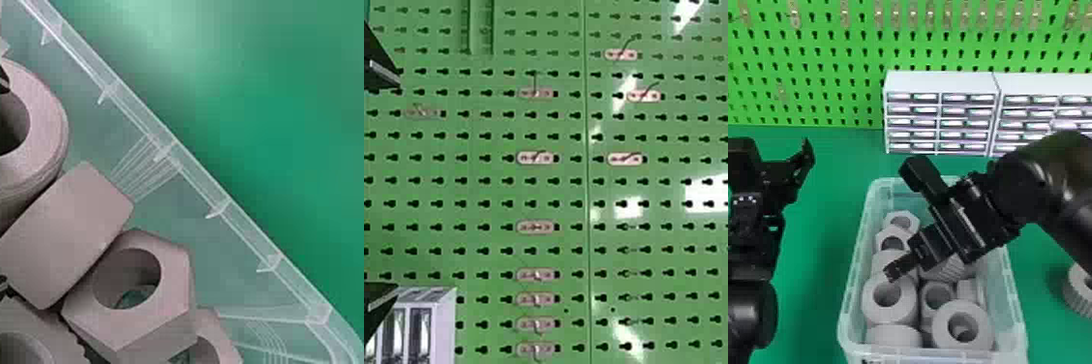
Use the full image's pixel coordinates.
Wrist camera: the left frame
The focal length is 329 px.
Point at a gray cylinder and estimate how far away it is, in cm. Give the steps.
Position in the image: (64, 234)
Edge pixels: (13, 284), (111, 185)
Size in the image = √((111 − 13)² + (284 − 185)²) = 139 px
True size ≈ 8.4 cm
Depth = focal length × true size / size in the image = 329 × 8.4 / 139 = 19.9 cm
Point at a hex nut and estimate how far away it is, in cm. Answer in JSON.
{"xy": [173, 289], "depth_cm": 21.4}
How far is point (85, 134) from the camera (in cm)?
23.9
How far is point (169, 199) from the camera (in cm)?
22.3
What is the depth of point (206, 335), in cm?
26.0
